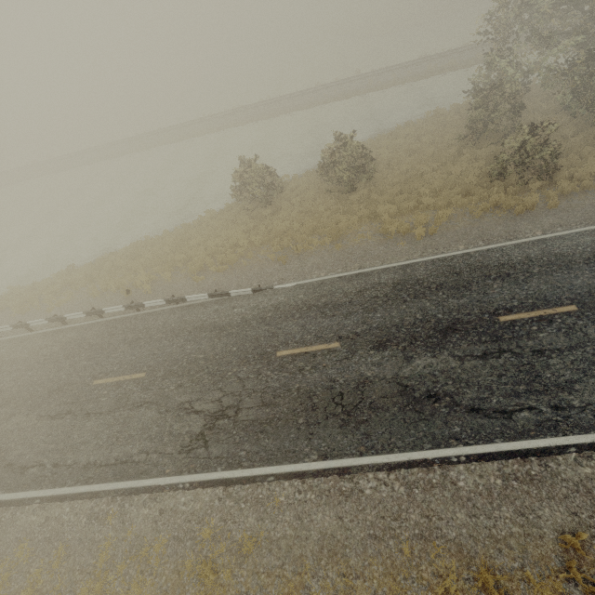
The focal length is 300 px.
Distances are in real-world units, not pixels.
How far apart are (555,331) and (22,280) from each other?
28900mm

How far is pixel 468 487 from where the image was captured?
23.1ft

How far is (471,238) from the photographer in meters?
12.8

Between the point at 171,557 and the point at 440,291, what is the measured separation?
11.3 meters

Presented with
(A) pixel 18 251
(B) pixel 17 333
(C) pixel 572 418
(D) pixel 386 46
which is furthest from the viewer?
(D) pixel 386 46

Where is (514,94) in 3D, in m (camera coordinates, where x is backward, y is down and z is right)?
(-15.66, -10.69, 11.42)

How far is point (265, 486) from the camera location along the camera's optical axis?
8000 mm

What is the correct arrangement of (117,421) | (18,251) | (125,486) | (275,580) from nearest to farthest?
(275,580), (125,486), (117,421), (18,251)

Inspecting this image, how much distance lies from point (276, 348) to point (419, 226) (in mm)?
8886

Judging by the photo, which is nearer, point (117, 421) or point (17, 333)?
point (117, 421)

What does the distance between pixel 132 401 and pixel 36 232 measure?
25.5 metres

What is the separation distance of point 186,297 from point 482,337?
37.9 ft

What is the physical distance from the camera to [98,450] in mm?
9633

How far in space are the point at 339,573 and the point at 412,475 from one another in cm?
268

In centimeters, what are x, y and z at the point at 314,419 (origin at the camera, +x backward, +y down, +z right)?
(-873, 359, 50)

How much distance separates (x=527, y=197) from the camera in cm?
1372

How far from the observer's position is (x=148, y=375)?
11.2 meters

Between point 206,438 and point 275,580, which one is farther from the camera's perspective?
point 206,438

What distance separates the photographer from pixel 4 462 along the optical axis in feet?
33.2

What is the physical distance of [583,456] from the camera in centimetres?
694

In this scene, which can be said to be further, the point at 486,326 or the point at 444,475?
the point at 486,326

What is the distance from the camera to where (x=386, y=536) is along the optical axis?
6.78 m
